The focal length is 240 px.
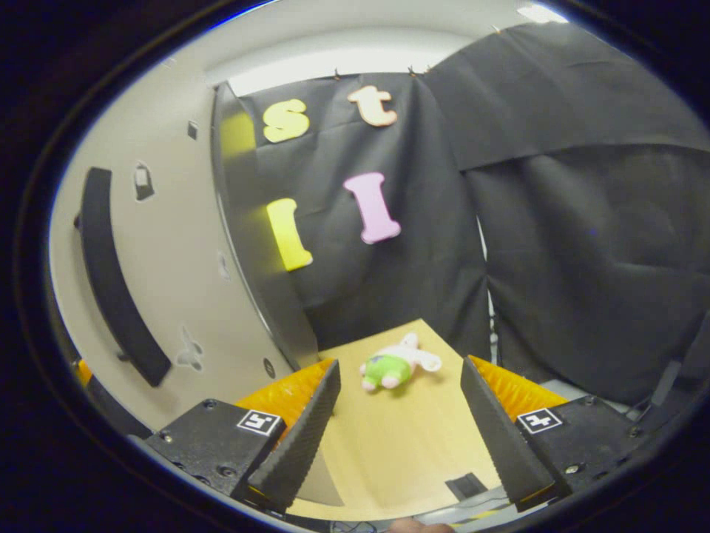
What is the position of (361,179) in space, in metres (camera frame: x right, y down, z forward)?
(0.014, -0.384, 0.870)

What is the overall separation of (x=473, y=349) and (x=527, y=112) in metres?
1.175

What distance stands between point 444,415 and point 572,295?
60.5cm

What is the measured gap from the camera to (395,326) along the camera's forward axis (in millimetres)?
955

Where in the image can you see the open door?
(166,274)

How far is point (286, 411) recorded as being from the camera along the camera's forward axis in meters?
0.087

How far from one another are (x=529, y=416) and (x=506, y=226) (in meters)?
0.860

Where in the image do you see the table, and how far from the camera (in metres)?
[403, 445], 0.366 metres

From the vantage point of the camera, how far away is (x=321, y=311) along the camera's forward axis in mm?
922

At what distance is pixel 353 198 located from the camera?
88.1cm

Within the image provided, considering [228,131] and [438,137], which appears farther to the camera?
[438,137]

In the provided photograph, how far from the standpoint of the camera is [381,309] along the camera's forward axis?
3.091ft

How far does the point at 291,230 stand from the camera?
87.3cm

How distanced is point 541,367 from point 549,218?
0.742 metres

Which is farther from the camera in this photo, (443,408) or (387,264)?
(387,264)

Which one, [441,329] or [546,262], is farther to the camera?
[441,329]

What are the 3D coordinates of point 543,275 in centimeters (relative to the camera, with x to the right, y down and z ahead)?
(64.8, 3.3, 63.2)

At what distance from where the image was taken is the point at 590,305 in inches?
18.23

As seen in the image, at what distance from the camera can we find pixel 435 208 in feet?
2.911
